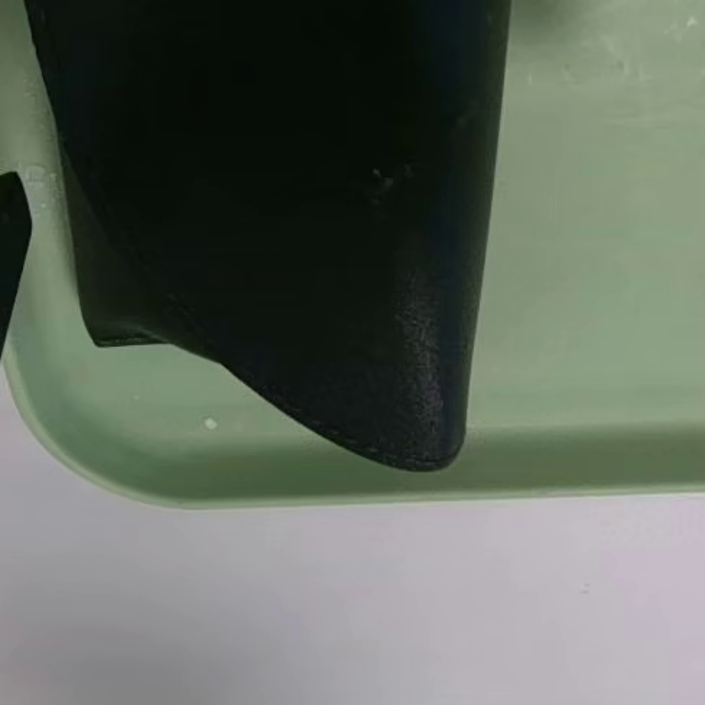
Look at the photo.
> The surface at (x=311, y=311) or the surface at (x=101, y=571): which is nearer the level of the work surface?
It's the surface at (x=101, y=571).
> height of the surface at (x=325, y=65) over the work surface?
Its height is 0.038 m.
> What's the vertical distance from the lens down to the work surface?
It's 0.154 m up.
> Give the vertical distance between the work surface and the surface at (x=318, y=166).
It's 0.038 m up.
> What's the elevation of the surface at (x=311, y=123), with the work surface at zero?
It's 0.038 m up.
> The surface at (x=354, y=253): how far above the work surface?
It's 0.039 m up.
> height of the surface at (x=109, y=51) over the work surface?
It's 0.032 m up.
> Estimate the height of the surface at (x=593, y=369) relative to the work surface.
It's 0.000 m up.
